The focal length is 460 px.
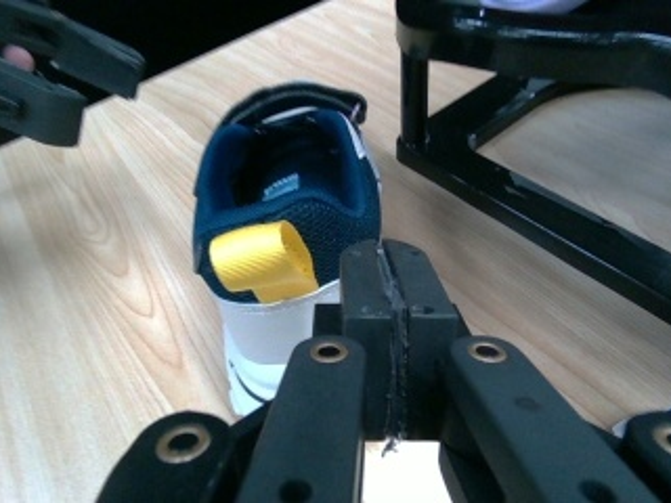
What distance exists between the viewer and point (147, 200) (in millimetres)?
314

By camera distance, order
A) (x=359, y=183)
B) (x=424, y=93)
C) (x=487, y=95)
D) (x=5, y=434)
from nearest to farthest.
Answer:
1. (x=359, y=183)
2. (x=5, y=434)
3. (x=424, y=93)
4. (x=487, y=95)

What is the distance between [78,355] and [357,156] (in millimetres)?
179

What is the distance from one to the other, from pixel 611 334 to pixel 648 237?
2.66 inches

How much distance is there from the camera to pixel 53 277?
27.7 centimetres

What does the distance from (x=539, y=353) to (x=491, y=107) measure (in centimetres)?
17.9

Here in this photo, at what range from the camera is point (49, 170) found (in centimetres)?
35.4

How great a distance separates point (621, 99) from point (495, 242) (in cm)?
16.5

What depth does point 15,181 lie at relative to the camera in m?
0.350

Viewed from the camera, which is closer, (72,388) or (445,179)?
(72,388)

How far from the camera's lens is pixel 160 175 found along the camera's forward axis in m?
0.331

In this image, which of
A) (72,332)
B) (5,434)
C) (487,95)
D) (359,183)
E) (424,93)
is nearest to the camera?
(359,183)

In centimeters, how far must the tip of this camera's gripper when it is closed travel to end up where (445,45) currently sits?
13.8

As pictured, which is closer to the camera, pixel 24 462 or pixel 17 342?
pixel 24 462

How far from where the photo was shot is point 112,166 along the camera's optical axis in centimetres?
34.5

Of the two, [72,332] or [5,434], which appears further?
[72,332]

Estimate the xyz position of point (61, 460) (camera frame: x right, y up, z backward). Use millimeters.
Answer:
(-122, -93, -203)

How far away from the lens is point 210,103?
38.7 centimetres

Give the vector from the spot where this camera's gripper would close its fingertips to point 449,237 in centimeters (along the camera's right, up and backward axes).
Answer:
(5.4, 1.4, -14.3)

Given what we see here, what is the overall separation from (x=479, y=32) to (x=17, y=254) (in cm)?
30.1

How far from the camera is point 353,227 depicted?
0.160 metres

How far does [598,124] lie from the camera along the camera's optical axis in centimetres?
30.1

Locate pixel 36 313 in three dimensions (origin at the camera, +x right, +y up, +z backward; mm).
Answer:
(-171, -35, -261)

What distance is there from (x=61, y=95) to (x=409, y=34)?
152 millimetres

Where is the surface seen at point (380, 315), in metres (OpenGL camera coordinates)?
(0.008, -0.011, -0.076)

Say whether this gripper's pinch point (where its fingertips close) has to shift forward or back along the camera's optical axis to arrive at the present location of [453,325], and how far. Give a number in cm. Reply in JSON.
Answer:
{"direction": "back", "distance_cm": 3.8}

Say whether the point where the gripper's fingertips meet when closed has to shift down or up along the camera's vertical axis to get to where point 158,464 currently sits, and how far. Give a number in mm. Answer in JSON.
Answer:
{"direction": "down", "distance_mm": 18}
